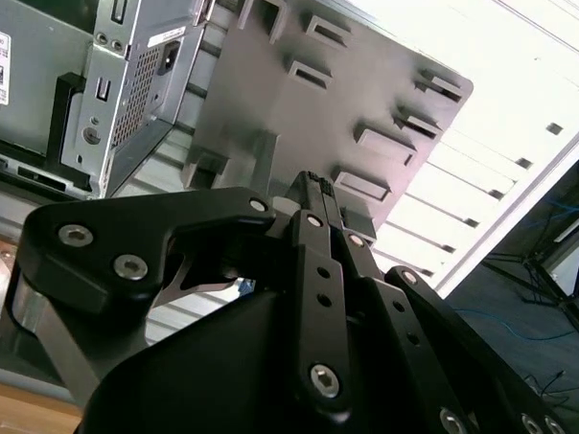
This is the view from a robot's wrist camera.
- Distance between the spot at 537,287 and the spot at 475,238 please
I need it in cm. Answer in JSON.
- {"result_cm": 108.6}
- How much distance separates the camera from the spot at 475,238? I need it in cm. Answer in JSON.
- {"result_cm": 42.8}
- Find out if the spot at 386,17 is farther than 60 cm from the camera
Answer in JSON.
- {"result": false}
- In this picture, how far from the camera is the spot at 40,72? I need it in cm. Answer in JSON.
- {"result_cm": 19.1}
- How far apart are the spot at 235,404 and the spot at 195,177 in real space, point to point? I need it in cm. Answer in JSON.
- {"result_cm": 30.9}
